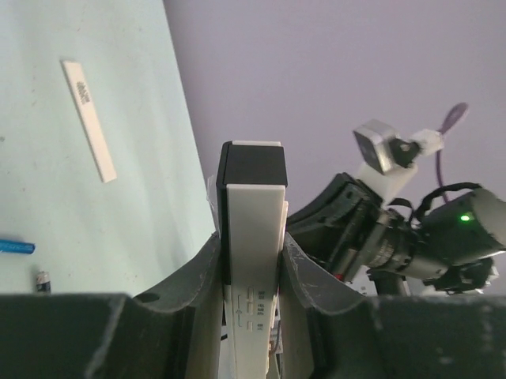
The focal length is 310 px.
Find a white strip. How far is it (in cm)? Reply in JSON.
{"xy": [77, 84], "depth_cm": 37.6}
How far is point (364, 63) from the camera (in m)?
0.76
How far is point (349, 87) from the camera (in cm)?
77.2
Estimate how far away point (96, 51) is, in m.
0.43
